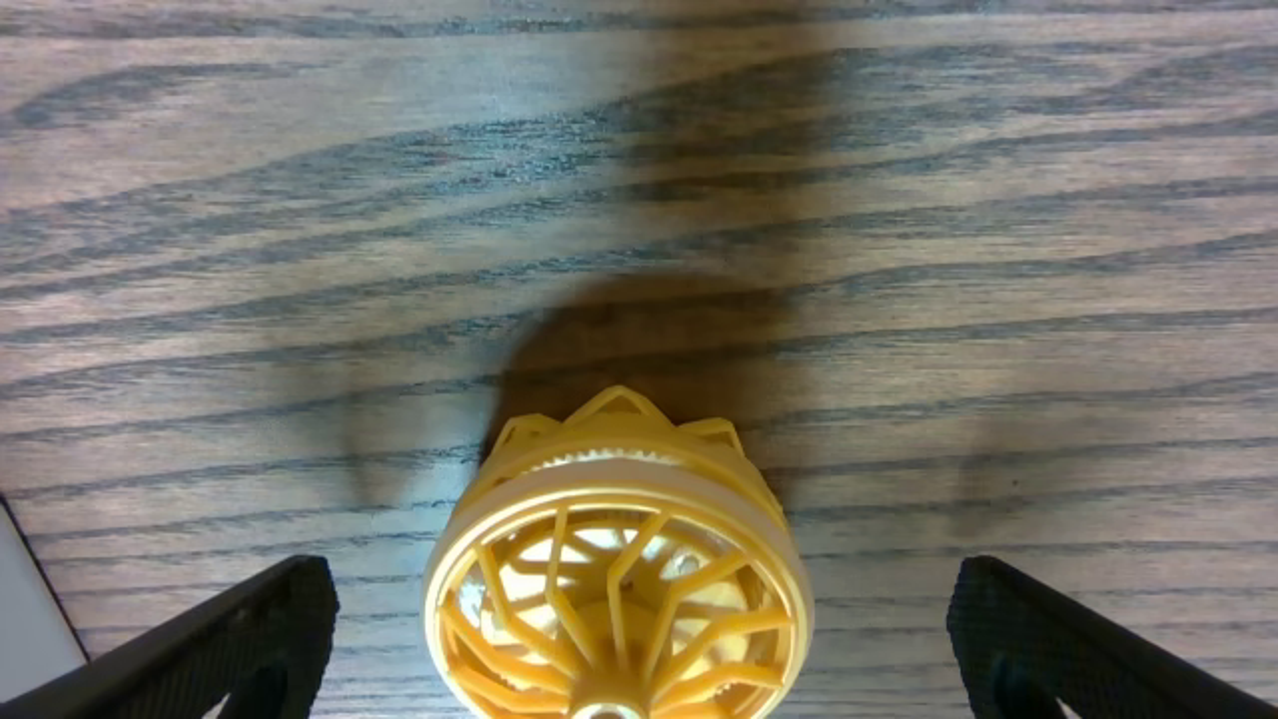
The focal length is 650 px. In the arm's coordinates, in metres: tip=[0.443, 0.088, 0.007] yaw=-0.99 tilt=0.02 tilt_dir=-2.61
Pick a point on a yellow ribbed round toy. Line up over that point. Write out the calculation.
Yellow ribbed round toy: pixel (620, 608)
Spot straight below the gripper: (632, 532)
Error right in the image: about -0.001 m
Error up in the image: about 0.013 m (measured in the arm's xy plane; from this camera angle, the point appears below the landing spot)
Image right, in the arm's axes = (cos(yaw), sin(yaw)) = (cos(-0.99), sin(-0.99)) = (0.549, -0.836)
Image up, in the arm's axes = (-sin(yaw), cos(yaw)) = (0.836, 0.549)
Move = error right * image right + error up * image up = -0.001 * (0.549, -0.836) + 0.013 * (0.836, 0.549) = (0.010, 0.008) m
Target = tip + move = (0.443, 0.088) + (0.010, 0.008) = (0.453, 0.096) m
Distance to move = sqrt(0.010^2 + 0.008^2) = 0.013 m
Lined up already (within 0.02 m)? 0.013 < 0.02, so yes
